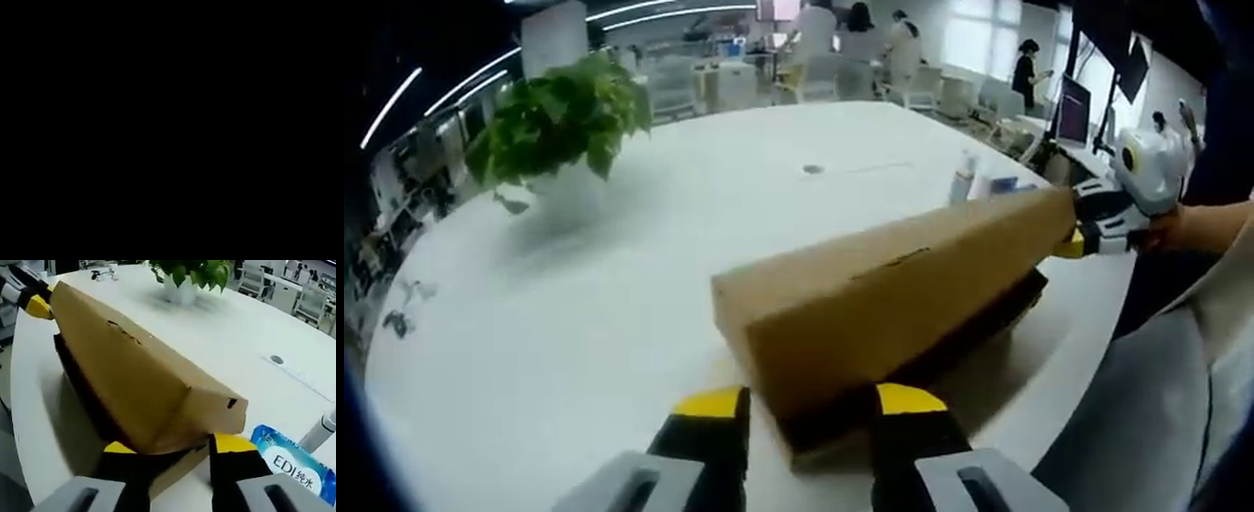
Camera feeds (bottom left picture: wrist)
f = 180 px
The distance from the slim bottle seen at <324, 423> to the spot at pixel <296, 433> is 9.4 centimeters.
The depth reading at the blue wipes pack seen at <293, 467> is 18.7 centimeters.
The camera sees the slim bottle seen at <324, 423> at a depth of 18.2 centimeters.
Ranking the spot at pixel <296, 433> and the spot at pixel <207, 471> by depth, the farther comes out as the spot at pixel <296, 433>.
